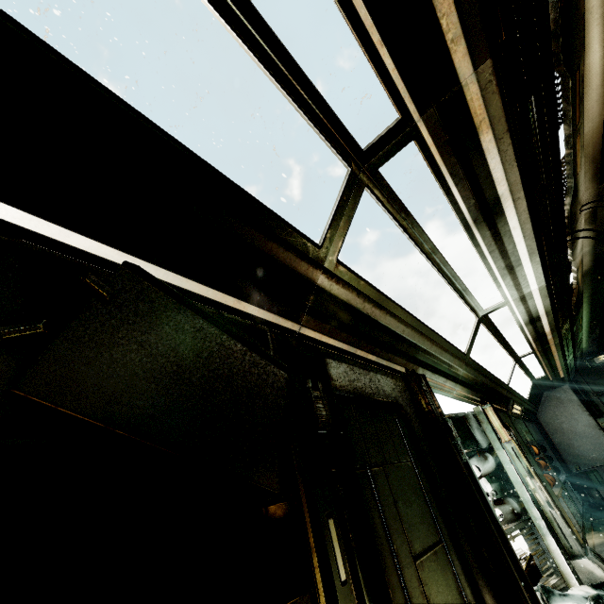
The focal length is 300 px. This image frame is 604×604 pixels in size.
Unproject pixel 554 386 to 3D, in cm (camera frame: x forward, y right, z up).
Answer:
(1145, 957, -320)

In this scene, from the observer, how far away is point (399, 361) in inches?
122

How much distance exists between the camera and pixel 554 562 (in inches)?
191

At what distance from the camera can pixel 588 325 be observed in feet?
27.5

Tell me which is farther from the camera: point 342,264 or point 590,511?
point 590,511

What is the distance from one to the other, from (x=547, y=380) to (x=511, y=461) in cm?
661

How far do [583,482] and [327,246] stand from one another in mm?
13432

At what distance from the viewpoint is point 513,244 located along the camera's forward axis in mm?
3291

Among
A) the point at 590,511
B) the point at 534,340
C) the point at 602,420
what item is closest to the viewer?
the point at 534,340

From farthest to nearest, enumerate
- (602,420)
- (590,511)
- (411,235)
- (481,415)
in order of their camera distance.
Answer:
(602,420), (590,511), (481,415), (411,235)

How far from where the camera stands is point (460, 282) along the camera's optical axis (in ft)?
12.1

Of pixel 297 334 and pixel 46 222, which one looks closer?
pixel 46 222

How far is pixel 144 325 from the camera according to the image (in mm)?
1164

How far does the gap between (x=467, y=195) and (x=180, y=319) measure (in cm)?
249

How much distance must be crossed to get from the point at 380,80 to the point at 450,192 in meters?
1.15

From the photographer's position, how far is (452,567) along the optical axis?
2.03 metres

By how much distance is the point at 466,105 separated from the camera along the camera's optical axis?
1.92 m

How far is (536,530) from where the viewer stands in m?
5.08

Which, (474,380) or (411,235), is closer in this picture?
(411,235)

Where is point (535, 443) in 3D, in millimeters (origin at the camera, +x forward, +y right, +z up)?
(8945, 6919, -4179)

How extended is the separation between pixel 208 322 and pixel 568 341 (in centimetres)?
945

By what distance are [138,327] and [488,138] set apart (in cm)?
253

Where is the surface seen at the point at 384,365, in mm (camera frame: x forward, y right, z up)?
(2908, 795, -613)
